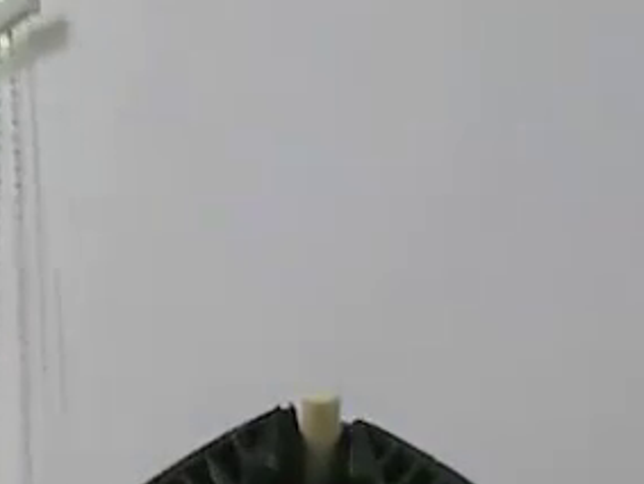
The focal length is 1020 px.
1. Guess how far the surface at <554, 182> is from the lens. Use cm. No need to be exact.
Depth: 48cm.
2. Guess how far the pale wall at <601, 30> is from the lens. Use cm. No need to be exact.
Depth: 48cm.
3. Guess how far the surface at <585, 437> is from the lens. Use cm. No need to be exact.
Depth: 44cm.
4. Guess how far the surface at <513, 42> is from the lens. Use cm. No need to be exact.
Depth: 51cm.
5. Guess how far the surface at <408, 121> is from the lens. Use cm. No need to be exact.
Depth: 54cm.
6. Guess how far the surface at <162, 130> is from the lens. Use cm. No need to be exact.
Depth: 65cm.
